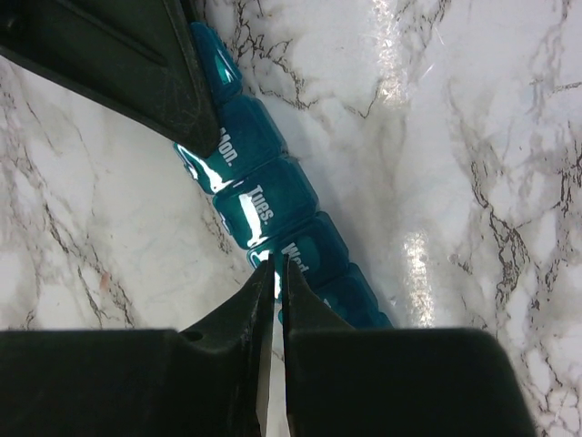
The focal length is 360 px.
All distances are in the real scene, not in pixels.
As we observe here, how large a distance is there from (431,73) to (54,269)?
0.760ft

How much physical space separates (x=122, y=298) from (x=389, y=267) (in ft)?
0.502

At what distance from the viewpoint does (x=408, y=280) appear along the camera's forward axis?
0.172 metres

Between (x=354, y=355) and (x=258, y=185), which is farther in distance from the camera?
(x=258, y=185)

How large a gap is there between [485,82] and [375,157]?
0.176 ft

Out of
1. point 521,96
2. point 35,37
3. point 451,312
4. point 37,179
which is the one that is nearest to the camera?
point 35,37

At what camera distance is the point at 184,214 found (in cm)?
18.7

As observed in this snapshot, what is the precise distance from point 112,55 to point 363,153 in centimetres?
10.6

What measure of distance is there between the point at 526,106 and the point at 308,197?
0.097 m

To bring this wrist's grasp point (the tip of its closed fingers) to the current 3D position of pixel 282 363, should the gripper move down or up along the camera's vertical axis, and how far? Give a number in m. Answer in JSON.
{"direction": "down", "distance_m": 0.060}

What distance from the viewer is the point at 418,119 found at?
0.507 ft

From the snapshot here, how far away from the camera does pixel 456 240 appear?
0.163 m

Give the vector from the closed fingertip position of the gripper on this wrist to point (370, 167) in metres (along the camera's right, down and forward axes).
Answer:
(0.041, -0.044, 0.014)

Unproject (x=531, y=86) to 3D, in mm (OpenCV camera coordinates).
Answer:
(97, -55, 143)

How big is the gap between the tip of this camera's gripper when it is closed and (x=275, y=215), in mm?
22

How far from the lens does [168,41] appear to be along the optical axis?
12.2cm

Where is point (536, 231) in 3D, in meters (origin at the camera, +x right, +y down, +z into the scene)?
(0.107, 0.005, 0.156)

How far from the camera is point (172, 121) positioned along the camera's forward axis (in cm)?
13.4

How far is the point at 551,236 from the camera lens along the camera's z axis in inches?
6.10

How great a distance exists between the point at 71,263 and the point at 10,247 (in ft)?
0.141

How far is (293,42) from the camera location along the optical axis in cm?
15.7

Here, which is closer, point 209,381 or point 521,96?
point 209,381

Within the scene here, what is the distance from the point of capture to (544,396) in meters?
0.172

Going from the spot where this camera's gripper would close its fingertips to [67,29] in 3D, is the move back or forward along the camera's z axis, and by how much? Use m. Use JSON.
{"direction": "back", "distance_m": 0.034}

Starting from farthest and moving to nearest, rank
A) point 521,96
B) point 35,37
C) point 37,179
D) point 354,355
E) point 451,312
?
point 37,179, point 451,312, point 521,96, point 35,37, point 354,355

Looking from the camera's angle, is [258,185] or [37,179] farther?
[37,179]

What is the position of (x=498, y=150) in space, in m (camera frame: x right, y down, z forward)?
(0.088, -0.030, 0.151)
